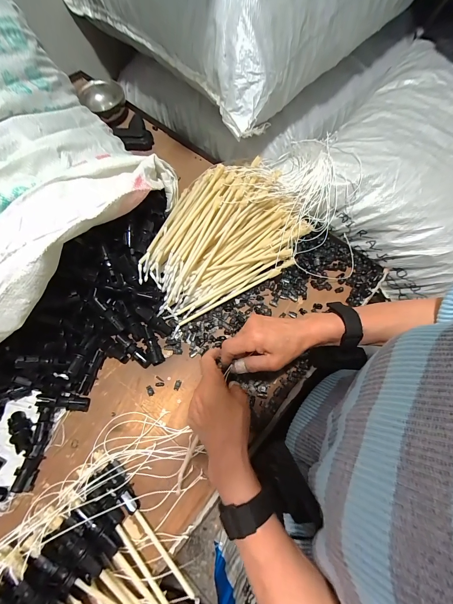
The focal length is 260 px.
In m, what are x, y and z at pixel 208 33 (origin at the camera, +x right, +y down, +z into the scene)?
(-0.026, -0.395, 0.384)

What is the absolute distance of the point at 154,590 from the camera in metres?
0.295

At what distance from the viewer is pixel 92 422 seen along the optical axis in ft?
1.271

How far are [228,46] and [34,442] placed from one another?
616 millimetres

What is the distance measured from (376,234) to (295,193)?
0.587 feet

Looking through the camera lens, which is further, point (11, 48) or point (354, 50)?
point (354, 50)

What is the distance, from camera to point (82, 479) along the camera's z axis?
13.11 inches

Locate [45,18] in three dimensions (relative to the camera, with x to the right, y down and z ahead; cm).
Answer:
(-45.2, -70.6, 65.0)

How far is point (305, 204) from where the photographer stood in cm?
47.7

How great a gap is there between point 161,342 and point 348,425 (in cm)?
30.3

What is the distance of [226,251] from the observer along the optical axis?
0.462 metres

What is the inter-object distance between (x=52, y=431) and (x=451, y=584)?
444 mm

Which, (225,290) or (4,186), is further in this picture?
(225,290)

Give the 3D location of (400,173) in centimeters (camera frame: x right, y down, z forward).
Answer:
(30.6, -22.5, 45.8)

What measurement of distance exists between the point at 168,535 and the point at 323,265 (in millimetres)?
468

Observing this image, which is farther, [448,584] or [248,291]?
[248,291]

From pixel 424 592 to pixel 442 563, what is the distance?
1.9cm

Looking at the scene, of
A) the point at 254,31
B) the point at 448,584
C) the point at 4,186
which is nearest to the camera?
the point at 448,584

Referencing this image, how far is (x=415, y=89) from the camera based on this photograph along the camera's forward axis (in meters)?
0.599

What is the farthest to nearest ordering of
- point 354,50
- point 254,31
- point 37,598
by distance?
point 354,50 → point 254,31 → point 37,598

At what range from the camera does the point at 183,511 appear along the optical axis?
34.3 centimetres

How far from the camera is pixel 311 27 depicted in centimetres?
41.5

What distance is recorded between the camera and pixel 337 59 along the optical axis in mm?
550
